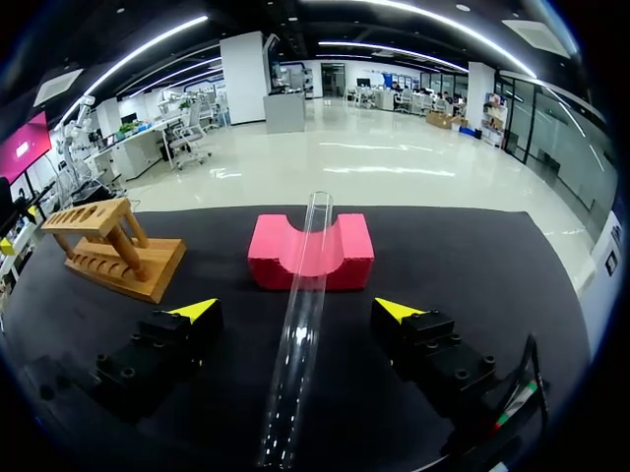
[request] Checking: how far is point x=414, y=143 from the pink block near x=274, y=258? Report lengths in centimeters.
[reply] 373.4 centimeters
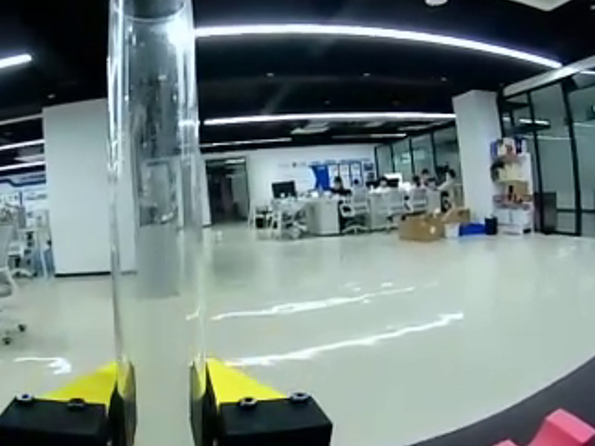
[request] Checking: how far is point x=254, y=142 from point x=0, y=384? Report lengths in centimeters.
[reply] 453.7 centimeters
